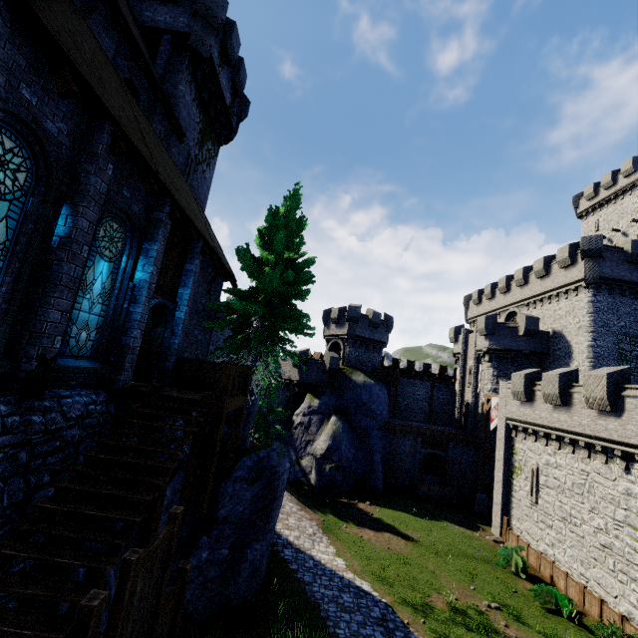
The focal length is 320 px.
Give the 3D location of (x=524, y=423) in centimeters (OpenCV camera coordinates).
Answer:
(1385, 701, 2147)

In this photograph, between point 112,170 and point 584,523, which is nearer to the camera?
point 112,170

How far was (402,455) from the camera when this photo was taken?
30422mm

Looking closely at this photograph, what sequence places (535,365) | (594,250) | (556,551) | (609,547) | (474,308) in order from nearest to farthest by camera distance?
1. (609,547)
2. (556,551)
3. (594,250)
4. (535,365)
5. (474,308)

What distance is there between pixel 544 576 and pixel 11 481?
25.2 metres

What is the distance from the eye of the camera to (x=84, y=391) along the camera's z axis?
7.87 metres

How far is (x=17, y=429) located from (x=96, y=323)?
3111mm

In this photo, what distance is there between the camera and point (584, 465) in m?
17.0

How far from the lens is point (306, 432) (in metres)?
29.7

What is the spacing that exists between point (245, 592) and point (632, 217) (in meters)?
50.3

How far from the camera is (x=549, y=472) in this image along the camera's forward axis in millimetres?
19281

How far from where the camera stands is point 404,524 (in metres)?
21.6

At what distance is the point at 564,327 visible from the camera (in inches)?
1092

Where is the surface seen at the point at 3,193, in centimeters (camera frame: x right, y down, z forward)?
(-533, -211, 539)

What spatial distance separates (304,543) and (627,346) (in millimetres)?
27844

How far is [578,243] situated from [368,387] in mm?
22551

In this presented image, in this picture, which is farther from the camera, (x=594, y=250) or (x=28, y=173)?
(x=594, y=250)

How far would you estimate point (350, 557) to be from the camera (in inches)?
675

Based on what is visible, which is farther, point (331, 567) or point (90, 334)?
point (331, 567)

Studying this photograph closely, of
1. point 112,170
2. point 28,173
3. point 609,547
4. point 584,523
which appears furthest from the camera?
point 584,523

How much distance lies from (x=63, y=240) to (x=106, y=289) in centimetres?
214

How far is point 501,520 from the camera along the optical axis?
22.3 m

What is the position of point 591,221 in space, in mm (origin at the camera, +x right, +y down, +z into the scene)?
(35737, -12740, 41812)
